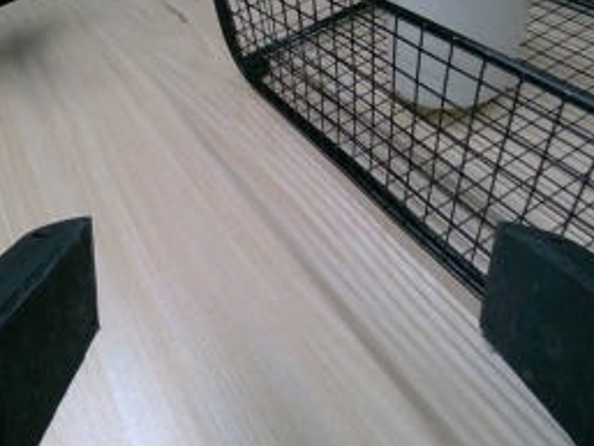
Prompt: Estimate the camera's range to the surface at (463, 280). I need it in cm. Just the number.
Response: 22.2

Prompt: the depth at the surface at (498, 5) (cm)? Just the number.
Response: 22.9

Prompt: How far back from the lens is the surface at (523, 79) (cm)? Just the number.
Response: 14.8

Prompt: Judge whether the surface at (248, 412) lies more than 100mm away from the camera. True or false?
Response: true

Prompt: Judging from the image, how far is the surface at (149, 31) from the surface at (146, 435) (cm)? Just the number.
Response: 33.0

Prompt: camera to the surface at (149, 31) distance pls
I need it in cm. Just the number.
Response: 40.4

